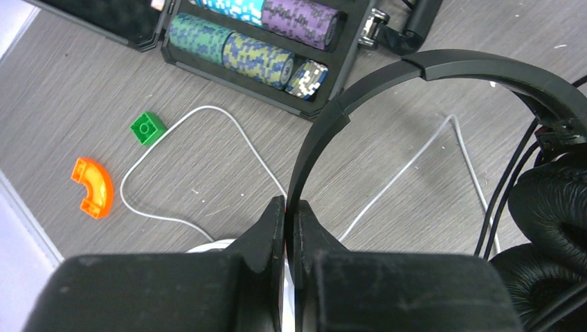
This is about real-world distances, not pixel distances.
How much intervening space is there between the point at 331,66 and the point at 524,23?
201mm

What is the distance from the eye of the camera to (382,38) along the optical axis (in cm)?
29.5

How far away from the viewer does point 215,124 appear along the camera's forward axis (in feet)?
1.257

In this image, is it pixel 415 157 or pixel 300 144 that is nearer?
pixel 415 157

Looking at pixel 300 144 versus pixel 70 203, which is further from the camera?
pixel 70 203

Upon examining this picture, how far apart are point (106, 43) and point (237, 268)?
49.7cm

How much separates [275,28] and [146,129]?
0.218 meters

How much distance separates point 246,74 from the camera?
0.312 metres

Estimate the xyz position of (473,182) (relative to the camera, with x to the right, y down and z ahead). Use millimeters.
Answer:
(192, 15, 316)

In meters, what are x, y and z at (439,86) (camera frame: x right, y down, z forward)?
(0.157, -0.087, 0.320)

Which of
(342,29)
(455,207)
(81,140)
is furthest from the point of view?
(81,140)

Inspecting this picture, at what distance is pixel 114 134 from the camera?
1.381ft

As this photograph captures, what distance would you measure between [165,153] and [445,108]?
34.8 centimetres

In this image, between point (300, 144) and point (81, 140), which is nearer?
point (300, 144)

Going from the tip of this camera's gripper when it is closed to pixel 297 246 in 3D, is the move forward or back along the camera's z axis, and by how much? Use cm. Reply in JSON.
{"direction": "back", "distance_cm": 6.5}

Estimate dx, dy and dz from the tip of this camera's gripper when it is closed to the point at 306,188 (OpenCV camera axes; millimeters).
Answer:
(18, 7, 210)

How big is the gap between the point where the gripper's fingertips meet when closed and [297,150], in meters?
0.214

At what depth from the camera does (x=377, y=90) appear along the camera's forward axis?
0.101m

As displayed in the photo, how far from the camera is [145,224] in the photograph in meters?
0.416

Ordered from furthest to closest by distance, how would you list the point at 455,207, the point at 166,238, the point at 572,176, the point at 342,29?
the point at 166,238 > the point at 455,207 > the point at 342,29 > the point at 572,176

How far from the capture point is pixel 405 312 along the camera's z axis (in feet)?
0.098

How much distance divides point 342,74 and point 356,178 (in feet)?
0.387

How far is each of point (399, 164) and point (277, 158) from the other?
0.464 ft

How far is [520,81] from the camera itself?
0.328 ft

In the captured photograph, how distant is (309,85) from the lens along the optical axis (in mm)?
289

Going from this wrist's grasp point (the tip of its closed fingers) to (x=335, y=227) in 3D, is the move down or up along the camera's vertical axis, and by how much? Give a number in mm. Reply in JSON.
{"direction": "down", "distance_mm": 52}

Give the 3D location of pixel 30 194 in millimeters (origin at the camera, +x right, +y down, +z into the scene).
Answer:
(-411, 41, 463)
